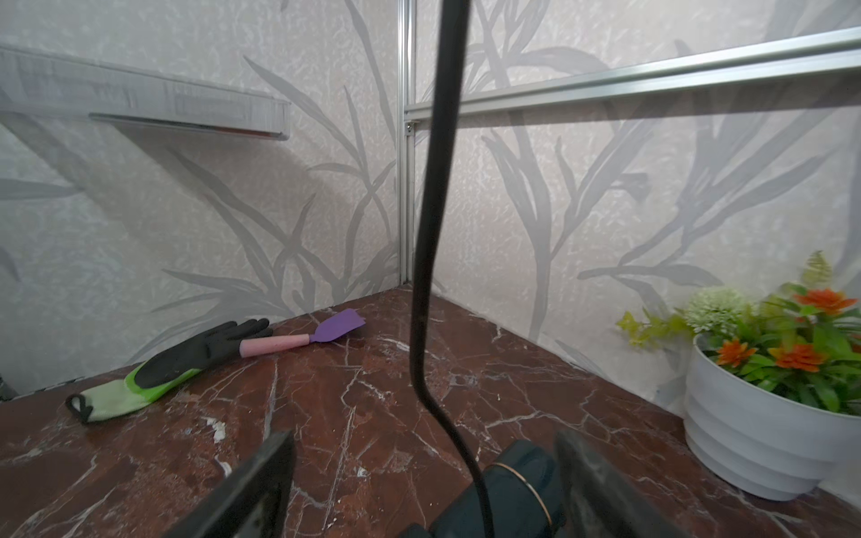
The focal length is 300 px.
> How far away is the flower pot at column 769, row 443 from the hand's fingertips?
37.4 cm
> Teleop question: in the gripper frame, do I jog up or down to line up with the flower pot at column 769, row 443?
down
